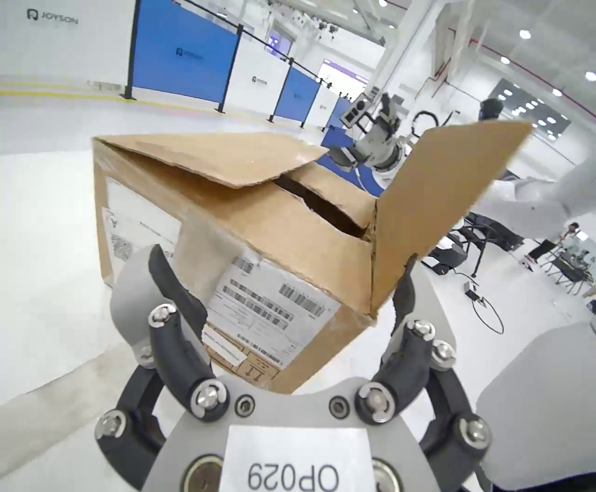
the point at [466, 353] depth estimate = 1.56 m
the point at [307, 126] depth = 5.38 m
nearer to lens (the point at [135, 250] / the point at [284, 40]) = the point at [135, 250]
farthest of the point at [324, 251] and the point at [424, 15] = the point at [424, 15]
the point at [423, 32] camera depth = 4.68 m
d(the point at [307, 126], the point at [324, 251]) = 6.04 m
